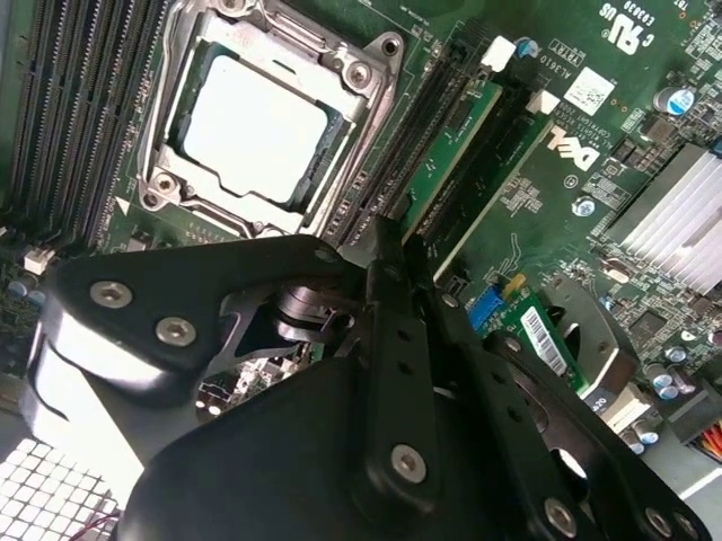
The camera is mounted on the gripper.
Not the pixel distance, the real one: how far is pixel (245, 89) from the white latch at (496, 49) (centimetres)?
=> 8.2cm
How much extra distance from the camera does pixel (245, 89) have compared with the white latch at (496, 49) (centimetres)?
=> 2.0cm
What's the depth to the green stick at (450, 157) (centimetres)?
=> 14.9cm
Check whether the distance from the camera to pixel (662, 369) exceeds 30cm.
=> Nope
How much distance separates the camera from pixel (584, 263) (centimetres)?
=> 18.2cm
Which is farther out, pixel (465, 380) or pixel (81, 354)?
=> Pixel (465, 380)
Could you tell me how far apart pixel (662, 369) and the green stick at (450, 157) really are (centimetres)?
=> 14.3cm
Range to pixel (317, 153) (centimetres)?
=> 16.2cm
